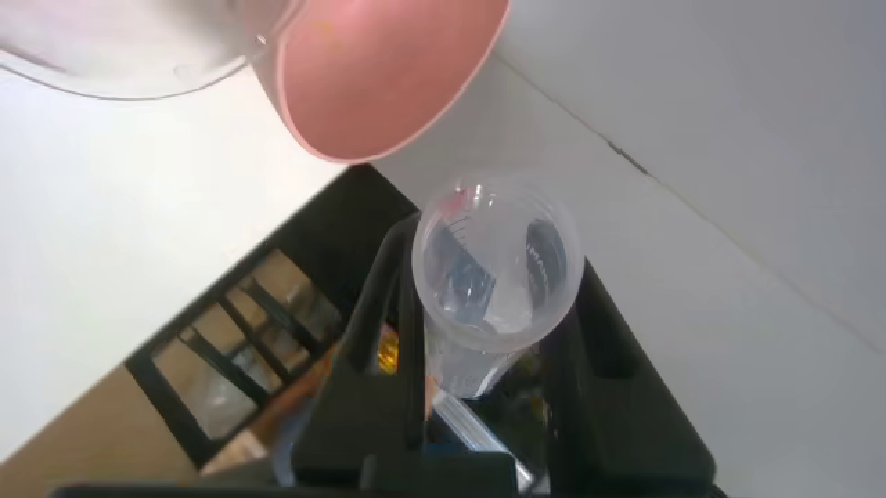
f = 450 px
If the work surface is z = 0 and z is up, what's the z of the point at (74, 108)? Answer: approx. 0.0 cm
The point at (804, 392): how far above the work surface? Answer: approx. 40.6 cm
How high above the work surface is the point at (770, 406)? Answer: approx. 40.6 cm
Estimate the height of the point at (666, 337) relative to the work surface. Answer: approx. 30.9 cm
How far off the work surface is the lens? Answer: approx. 20.2 cm
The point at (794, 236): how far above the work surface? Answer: approx. 29.0 cm
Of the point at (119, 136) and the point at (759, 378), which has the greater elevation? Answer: the point at (759, 378)
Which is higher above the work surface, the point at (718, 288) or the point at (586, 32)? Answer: the point at (718, 288)
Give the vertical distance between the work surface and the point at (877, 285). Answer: approx. 34.3 cm
